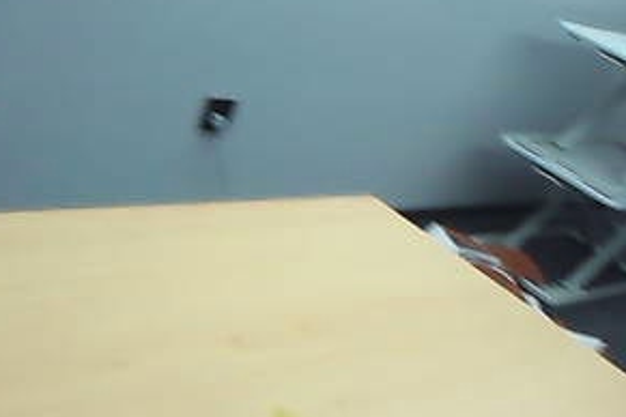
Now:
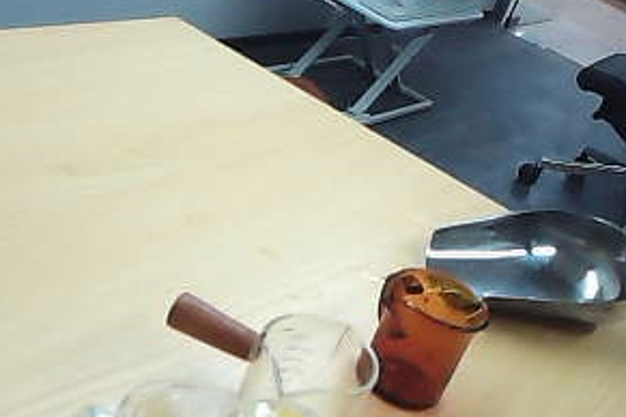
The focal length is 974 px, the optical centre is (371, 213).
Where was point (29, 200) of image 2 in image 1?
[192, 370]
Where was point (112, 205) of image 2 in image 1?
[270, 381]
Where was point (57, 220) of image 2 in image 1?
[213, 392]
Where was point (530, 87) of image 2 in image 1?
out of view
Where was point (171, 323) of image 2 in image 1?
out of view
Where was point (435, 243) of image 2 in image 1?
out of view
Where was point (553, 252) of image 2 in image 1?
out of view
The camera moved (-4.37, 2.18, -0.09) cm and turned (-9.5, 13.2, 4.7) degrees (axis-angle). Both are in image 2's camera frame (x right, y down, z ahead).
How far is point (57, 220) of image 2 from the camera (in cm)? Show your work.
In image 1: (213, 392)
Lens distortion: small
With the camera's turn undone = (213, 392) rotated by (9.5, -13.2, -4.7) degrees = (-16, 257)
Parallax in x = -16 - 57 = -73 px
Pixels from centre = -16 - 371 = -387 px
Depth = (focal length × move right - pixels from centre × move ahead) / parallax = (974 × (-4.37) - (-387) × (-0.09)) / (-73) = (-4256.38 - 34.83) / (-73) = -4291.21 / (-73) = 58.8 cm
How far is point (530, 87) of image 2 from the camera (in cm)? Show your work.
In image 1: out of view, so can't triangulate
Depth ≈ 416.5 cm
